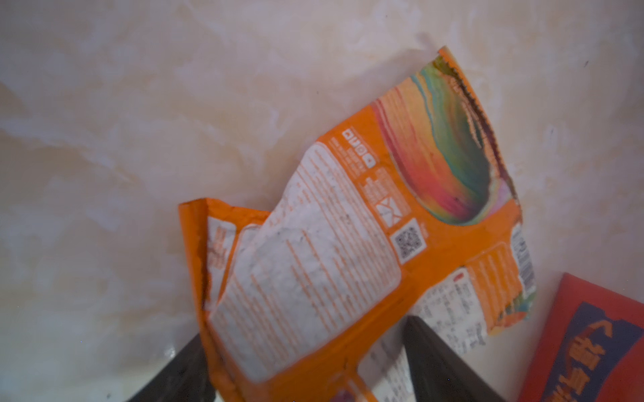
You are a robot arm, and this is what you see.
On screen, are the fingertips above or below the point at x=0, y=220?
below

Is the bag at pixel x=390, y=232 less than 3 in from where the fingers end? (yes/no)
yes

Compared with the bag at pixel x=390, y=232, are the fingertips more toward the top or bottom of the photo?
bottom

